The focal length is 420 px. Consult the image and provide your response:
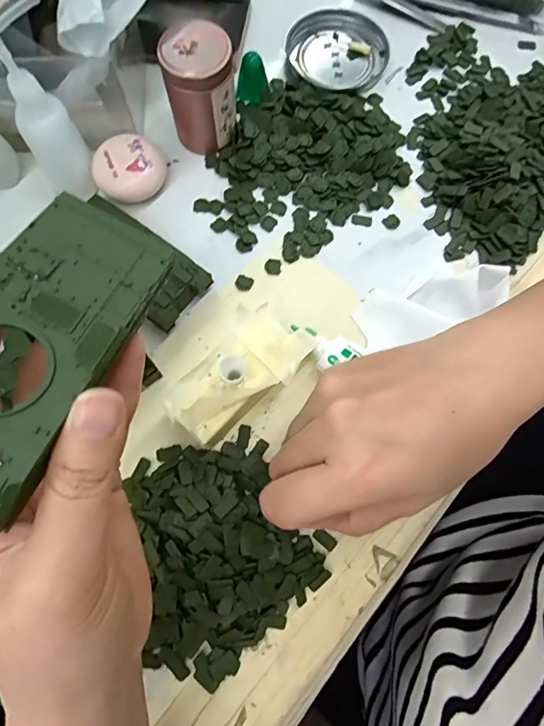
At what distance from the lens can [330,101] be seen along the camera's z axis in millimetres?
311

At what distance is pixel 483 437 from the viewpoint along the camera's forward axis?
0.171 m

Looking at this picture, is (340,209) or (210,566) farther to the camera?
(340,209)

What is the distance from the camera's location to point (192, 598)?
22.3 centimetres

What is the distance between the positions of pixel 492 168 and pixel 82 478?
12.43 inches

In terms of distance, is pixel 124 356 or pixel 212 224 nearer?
pixel 124 356

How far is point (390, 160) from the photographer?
11.97 inches

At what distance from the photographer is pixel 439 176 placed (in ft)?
0.995

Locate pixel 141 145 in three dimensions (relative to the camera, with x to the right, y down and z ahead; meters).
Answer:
(-0.089, -0.147, 0.287)

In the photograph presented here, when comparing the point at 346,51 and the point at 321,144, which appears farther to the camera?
the point at 346,51

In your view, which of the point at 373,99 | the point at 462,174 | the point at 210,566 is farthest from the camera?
the point at 373,99

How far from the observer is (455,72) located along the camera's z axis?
0.335m

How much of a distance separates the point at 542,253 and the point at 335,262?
14.2cm

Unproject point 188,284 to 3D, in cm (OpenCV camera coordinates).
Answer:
(-5.3, -4.9, 26.5)

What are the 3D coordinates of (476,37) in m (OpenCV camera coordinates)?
(0.168, -0.267, 0.347)

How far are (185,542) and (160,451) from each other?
5.6 centimetres

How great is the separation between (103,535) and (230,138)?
0.278 m

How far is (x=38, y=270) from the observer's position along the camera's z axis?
135mm

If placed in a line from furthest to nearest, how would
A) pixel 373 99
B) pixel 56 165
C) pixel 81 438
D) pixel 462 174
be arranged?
1. pixel 373 99
2. pixel 462 174
3. pixel 56 165
4. pixel 81 438

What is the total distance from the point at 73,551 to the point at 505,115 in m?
0.385

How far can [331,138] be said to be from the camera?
30.7 cm

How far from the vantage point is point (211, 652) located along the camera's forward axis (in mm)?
227

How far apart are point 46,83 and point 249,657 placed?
1.193 ft
